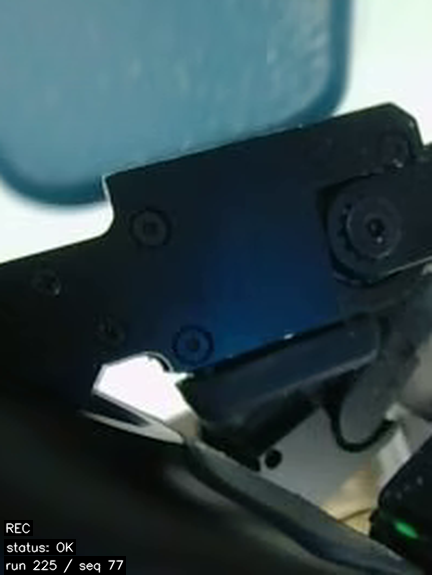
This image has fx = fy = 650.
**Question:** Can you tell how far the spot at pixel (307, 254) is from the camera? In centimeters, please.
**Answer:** 7.6 cm

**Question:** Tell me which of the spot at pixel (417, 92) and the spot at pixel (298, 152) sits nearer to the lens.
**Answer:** The spot at pixel (298, 152)

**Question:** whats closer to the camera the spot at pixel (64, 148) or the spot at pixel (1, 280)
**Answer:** The spot at pixel (1, 280)

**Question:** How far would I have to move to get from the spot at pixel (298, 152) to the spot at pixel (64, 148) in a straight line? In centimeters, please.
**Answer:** 25.4 cm

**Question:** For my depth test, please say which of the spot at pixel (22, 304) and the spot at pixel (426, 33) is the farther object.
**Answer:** The spot at pixel (426, 33)

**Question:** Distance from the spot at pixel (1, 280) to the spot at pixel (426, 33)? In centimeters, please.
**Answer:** 28.9 cm

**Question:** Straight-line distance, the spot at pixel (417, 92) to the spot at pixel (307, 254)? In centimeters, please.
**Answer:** 29.9 cm

